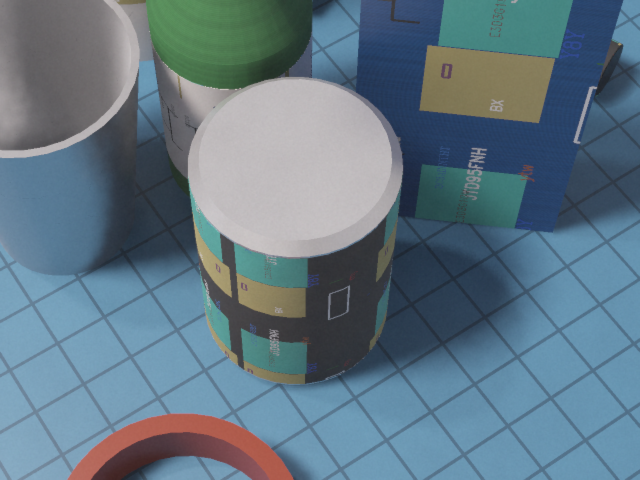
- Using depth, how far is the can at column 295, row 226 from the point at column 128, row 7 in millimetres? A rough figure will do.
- 183 mm
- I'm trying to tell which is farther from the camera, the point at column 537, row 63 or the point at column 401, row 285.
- The point at column 401, row 285
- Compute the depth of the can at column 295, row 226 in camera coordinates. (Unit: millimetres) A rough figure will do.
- 467 mm
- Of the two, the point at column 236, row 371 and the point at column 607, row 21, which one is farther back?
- The point at column 236, row 371
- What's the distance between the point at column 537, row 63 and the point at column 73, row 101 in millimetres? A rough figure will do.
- 194 mm
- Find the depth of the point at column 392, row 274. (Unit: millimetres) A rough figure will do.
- 584 mm
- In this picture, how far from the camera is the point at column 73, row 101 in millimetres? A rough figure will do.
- 577 mm
